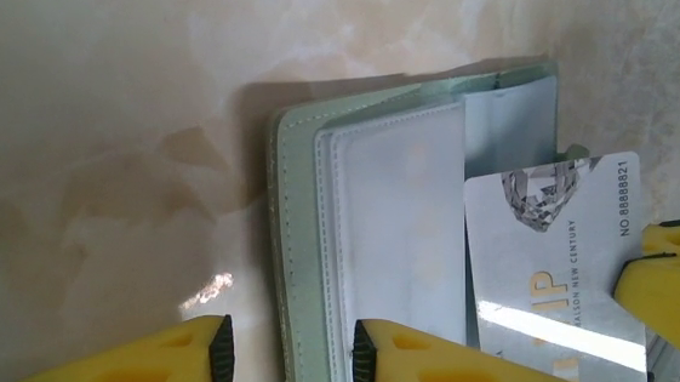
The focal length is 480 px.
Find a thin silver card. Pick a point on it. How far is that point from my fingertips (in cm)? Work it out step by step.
Where the fingertips would meet: at (294, 340), depth ≈ 9.4 cm
Thin silver card: at (553, 260), depth ≈ 15.3 cm
Forward = object depth − fingertip depth = 15.3 − 9.4 = 5.9 cm
Right of the fingertips ≈ 8.4 cm
Down from the fingertips ≈ -0.4 cm
Distance = √(forward² + right² + down²) = √(5.9² + 8.4² + (-0.4)²) = 10.3 cm
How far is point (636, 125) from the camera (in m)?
0.31
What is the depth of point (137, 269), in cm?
9.0
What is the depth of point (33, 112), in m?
0.07
